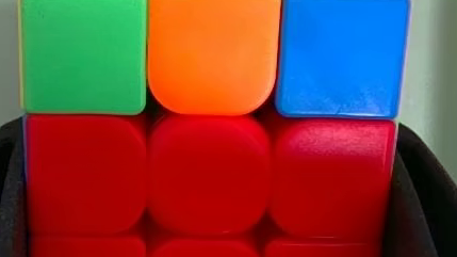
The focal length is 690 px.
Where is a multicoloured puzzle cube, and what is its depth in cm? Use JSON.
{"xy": [211, 93], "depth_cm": 11.0}
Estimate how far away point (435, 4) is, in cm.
18.3
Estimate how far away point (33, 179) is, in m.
0.114
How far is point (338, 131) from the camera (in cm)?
11.1
